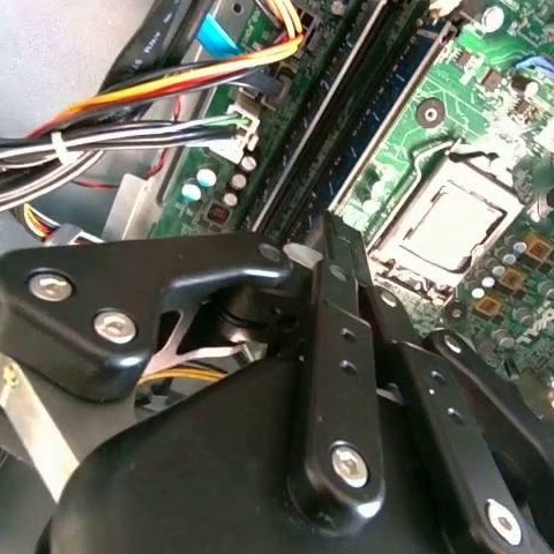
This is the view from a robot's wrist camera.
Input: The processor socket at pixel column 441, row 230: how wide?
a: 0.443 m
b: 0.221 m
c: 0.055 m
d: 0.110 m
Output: c
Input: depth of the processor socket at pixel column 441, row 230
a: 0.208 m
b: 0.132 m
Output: a
